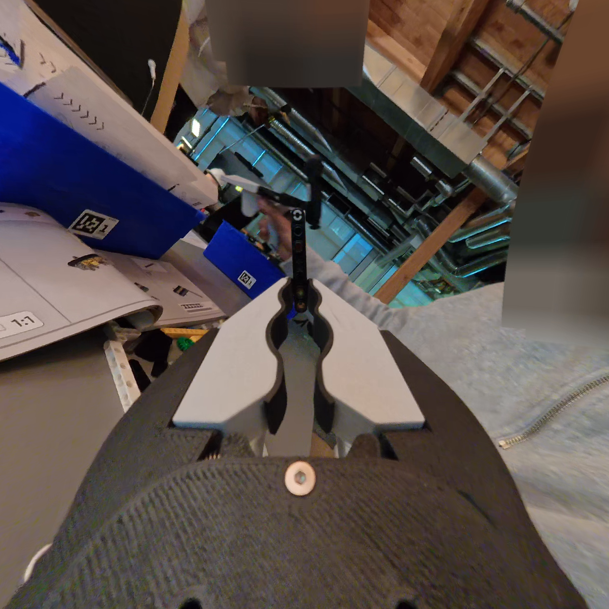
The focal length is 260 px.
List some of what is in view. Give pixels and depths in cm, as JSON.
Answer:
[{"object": "open instruction booklet", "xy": [66, 290], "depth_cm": 16.9}, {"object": "blue plastic bin", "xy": [82, 184], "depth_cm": 22.0}, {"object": "white holed beam", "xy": [120, 372], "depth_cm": 16.9}]

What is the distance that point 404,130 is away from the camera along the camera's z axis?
102.55 inches

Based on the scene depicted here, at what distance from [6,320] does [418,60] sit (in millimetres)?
4086

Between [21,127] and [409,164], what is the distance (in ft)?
14.66

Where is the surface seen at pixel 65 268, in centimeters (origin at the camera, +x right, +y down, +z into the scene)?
(-16.8, -2.5, 17.9)

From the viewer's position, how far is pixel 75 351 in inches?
6.52

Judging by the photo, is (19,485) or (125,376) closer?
(19,485)

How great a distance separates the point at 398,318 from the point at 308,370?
20.7 cm

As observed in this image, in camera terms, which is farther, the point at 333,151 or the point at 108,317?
the point at 333,151

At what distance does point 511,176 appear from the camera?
263.5 cm

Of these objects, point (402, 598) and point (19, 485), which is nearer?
point (402, 598)

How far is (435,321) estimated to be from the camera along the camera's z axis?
41.2 cm

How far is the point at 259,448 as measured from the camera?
19.9 centimetres

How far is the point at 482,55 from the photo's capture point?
2382mm

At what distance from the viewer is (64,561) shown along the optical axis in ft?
0.14

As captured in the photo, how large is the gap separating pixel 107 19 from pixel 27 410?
18.58 inches

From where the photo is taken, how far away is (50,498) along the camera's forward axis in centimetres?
10.4

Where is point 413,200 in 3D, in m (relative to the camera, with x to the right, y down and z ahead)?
(1.778, -1.695, 4.181)
